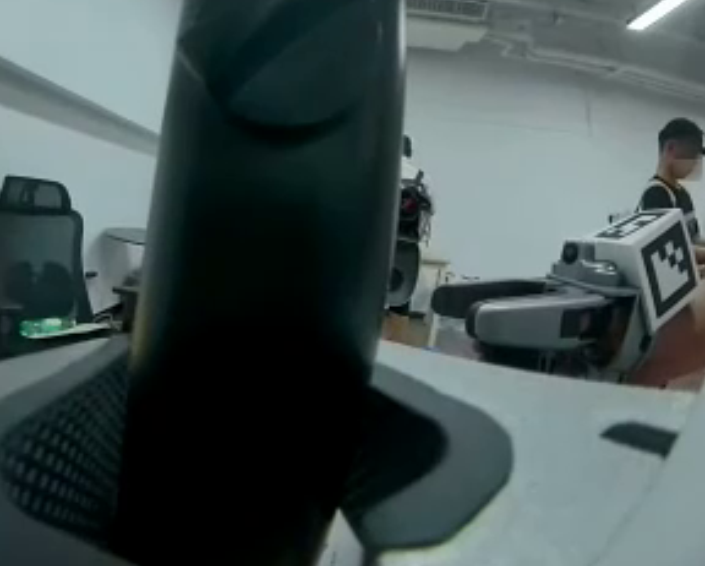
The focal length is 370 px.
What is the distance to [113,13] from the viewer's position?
1.425 meters

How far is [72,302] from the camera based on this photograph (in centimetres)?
134.9

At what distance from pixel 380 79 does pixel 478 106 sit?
470.3 centimetres

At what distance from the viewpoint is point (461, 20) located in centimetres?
306.2

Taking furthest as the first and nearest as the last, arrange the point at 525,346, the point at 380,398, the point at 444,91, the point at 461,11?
the point at 444,91 → the point at 461,11 → the point at 525,346 → the point at 380,398

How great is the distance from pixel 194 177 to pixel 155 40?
2868mm

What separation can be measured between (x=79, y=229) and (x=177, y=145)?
1.939m

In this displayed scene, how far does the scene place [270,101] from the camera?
2.65 inches

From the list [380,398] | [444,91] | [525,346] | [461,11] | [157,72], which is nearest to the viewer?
[380,398]

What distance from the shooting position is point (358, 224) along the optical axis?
8.1cm

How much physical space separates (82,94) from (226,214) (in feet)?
6.952

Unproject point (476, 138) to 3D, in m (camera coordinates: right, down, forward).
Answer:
(1.480, -1.536, 4.179)

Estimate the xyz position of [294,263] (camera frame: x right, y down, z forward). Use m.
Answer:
(-0.012, -0.004, 0.079)

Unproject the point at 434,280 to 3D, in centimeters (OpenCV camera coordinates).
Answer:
(67.9, -1.0, 331.1)

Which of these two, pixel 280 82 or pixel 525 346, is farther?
pixel 525 346

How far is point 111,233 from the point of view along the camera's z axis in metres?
2.175

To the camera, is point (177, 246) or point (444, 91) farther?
point (444, 91)

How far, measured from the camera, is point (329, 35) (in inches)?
2.64

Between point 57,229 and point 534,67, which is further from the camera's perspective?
point 534,67

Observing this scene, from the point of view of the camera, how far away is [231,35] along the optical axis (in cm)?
6.2

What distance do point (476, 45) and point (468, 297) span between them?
475.4 centimetres

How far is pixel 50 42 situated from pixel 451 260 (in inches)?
166.72

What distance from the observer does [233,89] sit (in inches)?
2.55
